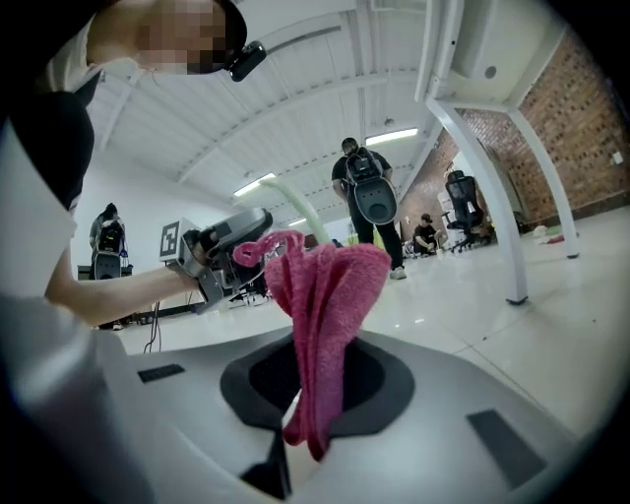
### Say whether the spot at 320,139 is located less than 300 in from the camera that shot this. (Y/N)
Y

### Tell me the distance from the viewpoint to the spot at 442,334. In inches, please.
11.5 in

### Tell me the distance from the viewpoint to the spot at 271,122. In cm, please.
206.8 cm

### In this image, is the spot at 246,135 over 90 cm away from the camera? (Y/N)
Y

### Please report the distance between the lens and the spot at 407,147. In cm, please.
313.5 cm

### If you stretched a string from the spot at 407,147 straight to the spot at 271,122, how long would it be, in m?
3.416 m

